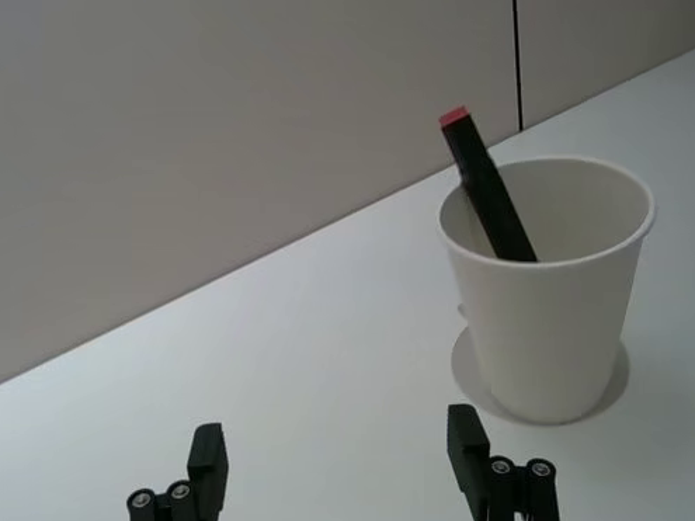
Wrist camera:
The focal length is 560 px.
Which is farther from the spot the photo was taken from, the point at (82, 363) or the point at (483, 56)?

the point at (483, 56)

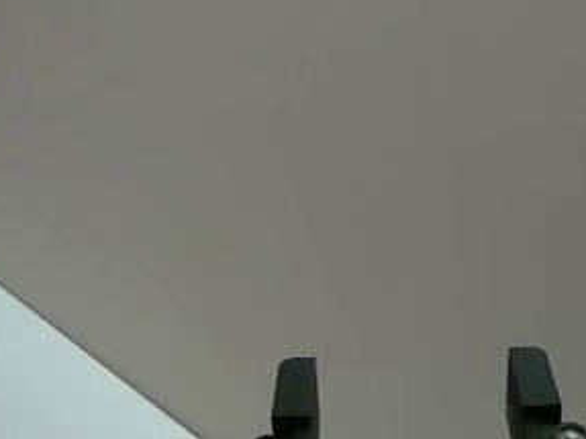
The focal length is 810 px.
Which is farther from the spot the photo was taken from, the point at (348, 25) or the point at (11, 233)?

the point at (11, 233)

